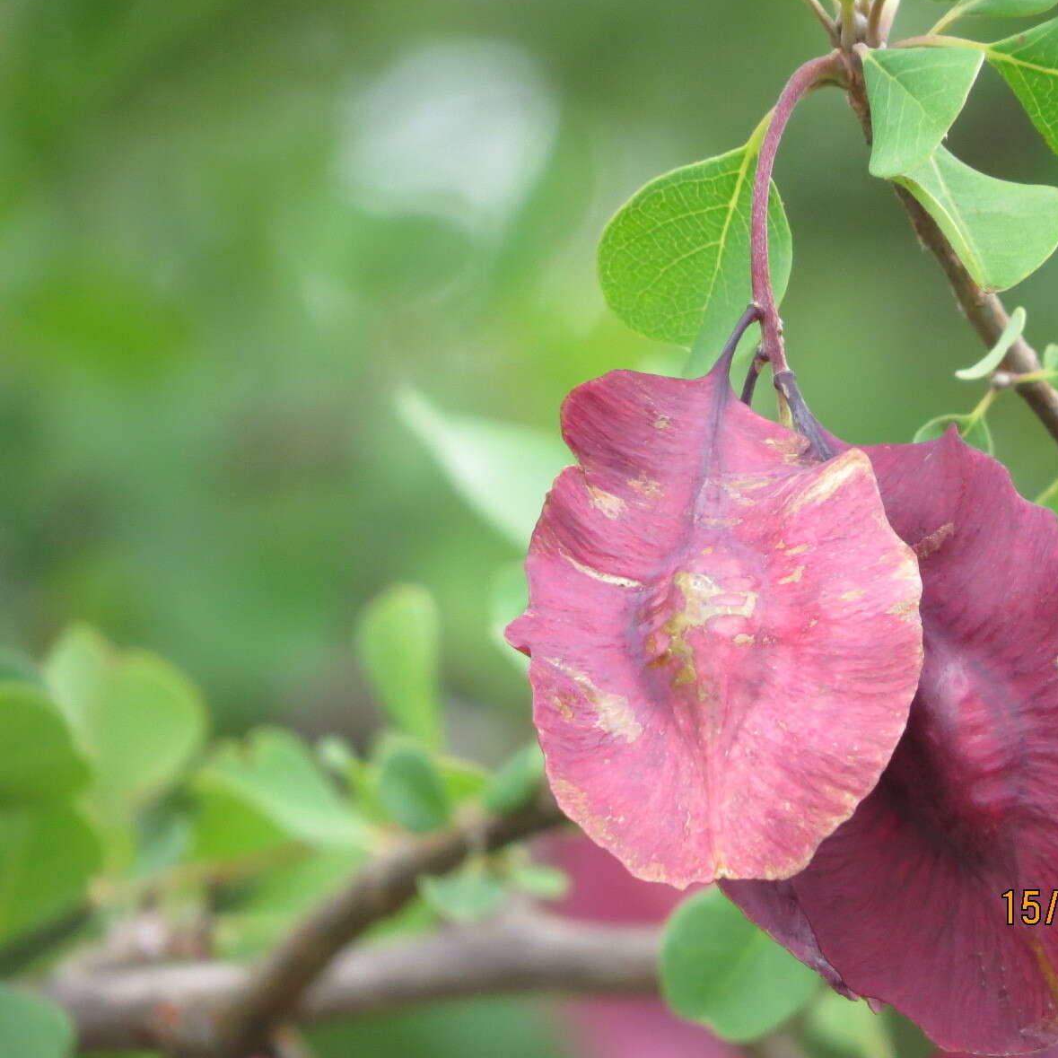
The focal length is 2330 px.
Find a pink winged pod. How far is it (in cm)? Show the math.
Pixel: (714, 632)
Endpoints: (679, 382), (744, 878)
Size in pixels = √((744 − 679)² + (878 − 382)²) = 500 px
Physical size ≈ 4.1 cm
Depth = focal length × physical size ÷ size in pixels = 2330 × 4.1 ÷ 500 = 19.1 cm
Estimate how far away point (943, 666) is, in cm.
20.1
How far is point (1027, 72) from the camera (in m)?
0.232
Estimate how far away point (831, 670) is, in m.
0.187
